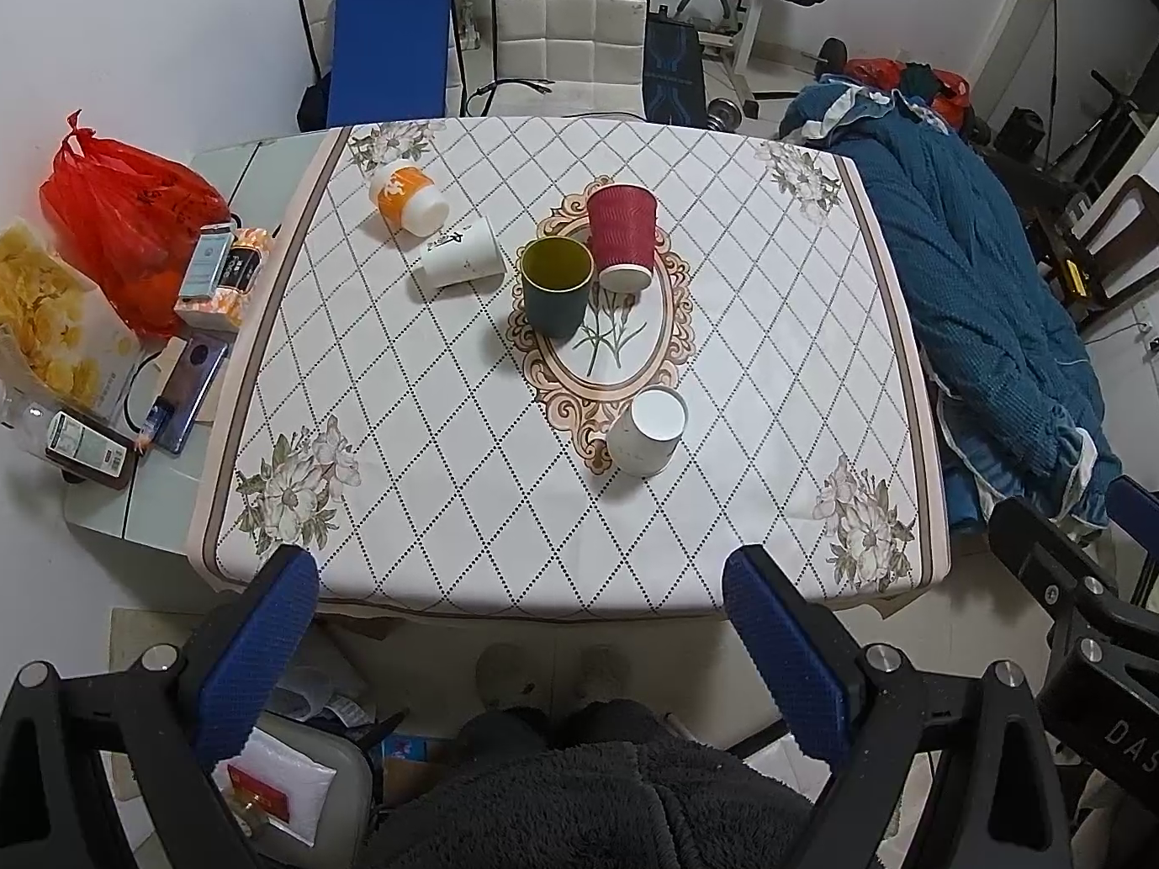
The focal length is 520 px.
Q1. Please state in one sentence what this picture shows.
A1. The picture shows several cups on a cloth-covered table, viewed from above with dark gripper jaws visible in the foreground.

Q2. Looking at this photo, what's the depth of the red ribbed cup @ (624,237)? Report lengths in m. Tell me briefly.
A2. The red ribbed cup @ (624,237) sits about 0.541 m away.

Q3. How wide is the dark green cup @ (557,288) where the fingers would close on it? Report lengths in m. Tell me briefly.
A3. Roughly 0.063 m.

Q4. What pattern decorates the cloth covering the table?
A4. The cloth has a dotted diamond lattice with floral motifs in the corners and an ornate oval frame in the middle.

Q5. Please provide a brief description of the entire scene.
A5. A table with a decorative cloth stands in an indoor room, with several cups, some upright and some lying on their sides, upon it. Bags, a bottle and other small items are gathered on the left side, while a blue quilted fabric is draped on the right. Light-coloured chairs and assorted equipment are visible in the background, and dark gripper parts with blue pads appear in the foreground.

